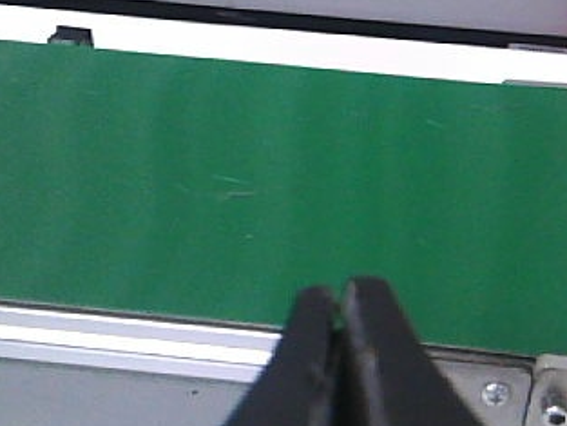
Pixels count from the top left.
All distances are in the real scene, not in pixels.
What is the distance between the point at (461, 231) and the point at (109, 276), measured point to point?
109 millimetres.
Estimate the camera's range to the point at (518, 321).
252 millimetres.
whether the point at (435, 93) is farther from the viewer than the point at (408, 67)
No.
Measure the point at (212, 35) to the point at (365, 218), straight line.
282 millimetres.
I need to know which is nearer the camera, the point at (109, 276) or the point at (212, 35).
The point at (109, 276).
what depth is the point at (461, 231) at
285 millimetres.
what depth is the point at (365, 218) at
290 millimetres.
I'm wondering how far the point at (408, 67) is from the point at (435, 93).
165 millimetres.
